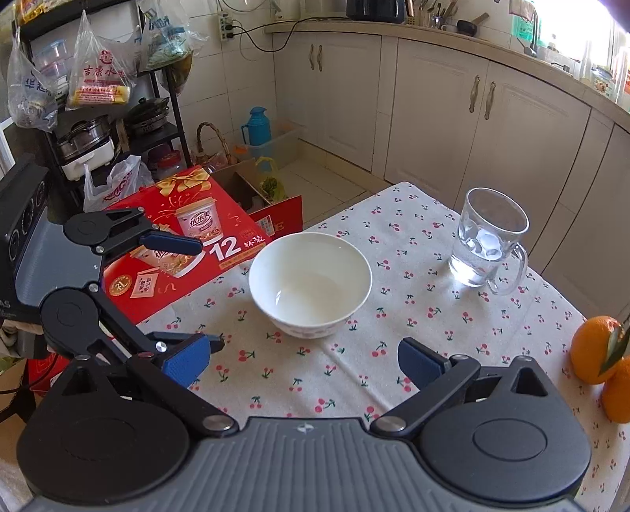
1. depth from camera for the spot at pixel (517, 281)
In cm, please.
25.2cm.
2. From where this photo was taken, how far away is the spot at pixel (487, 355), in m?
0.252m.
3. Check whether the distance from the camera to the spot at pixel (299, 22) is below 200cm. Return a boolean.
True
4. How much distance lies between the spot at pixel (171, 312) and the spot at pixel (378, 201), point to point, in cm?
32.3cm.
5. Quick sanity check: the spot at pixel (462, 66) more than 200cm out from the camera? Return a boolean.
False
